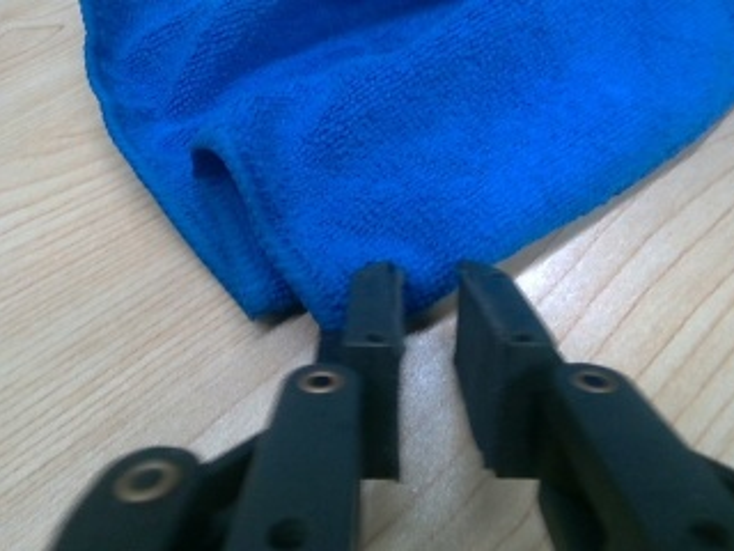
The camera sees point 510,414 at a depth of 0.074 metres.
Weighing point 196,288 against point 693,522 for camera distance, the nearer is point 693,522.
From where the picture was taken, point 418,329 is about 0.099 metres away.
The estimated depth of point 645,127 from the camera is 0.120 metres.
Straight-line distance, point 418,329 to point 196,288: 0.057 metres.
